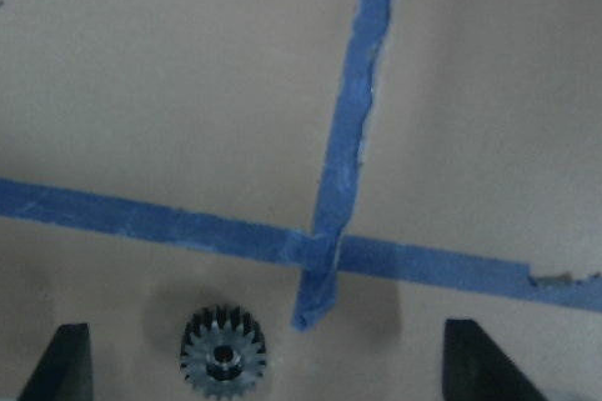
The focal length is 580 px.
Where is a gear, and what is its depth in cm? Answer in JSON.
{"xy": [221, 357], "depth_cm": 14.9}
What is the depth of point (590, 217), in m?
0.15
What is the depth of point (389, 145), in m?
0.15
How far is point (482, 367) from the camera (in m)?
0.12
